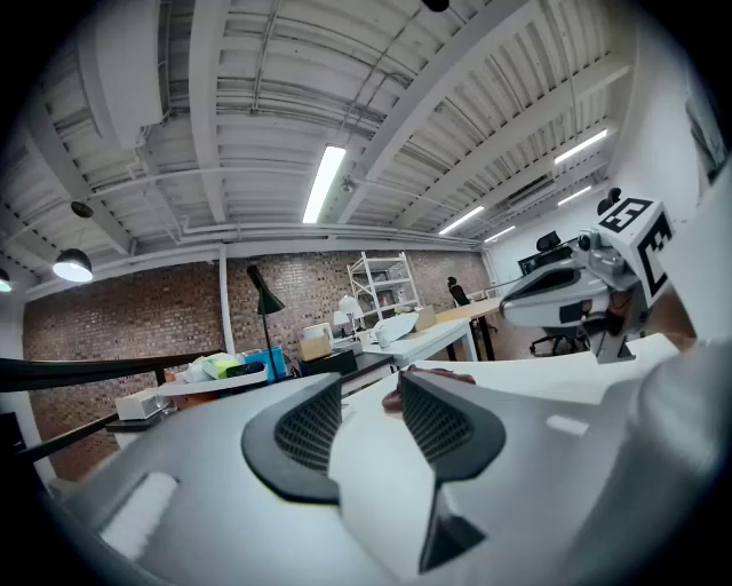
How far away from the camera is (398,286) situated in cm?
350.4

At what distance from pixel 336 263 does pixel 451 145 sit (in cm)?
282.8

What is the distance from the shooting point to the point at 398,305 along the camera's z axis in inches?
118.69

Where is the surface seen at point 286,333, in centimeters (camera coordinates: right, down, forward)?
(-131.6, 69.0, 252.8)

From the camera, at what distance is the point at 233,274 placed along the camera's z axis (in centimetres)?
234.3

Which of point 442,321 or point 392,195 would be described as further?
point 392,195

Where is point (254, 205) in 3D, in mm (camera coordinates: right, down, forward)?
(-1806, -1316, 2259)

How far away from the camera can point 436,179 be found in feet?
9.250

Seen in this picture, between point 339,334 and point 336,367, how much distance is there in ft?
5.884

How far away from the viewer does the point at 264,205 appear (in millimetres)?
2343

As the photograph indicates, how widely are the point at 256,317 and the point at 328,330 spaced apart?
5.986 ft

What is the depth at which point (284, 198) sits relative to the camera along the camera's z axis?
2.353 m

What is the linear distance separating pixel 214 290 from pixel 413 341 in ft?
9.653

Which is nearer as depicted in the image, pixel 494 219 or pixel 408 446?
pixel 408 446

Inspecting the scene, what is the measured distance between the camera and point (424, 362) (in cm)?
49.9

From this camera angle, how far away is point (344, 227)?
3.024 m

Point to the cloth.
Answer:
[444,374]
